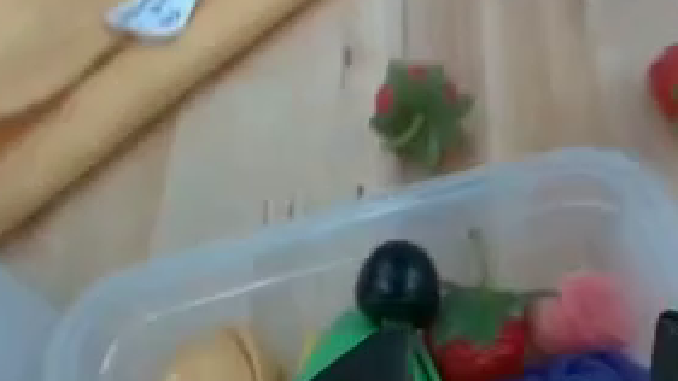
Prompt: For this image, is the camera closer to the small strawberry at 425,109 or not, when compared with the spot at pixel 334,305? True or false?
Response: False.

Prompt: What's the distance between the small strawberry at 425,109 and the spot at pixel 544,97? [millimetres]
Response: Around 54mm.

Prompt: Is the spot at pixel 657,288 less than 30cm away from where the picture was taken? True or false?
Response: True.

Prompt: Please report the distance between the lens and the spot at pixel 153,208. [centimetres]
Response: Around 32.0cm.

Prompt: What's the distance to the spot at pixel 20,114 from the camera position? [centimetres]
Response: Around 35.0cm.

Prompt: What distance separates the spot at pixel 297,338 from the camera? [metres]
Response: Around 0.232m.

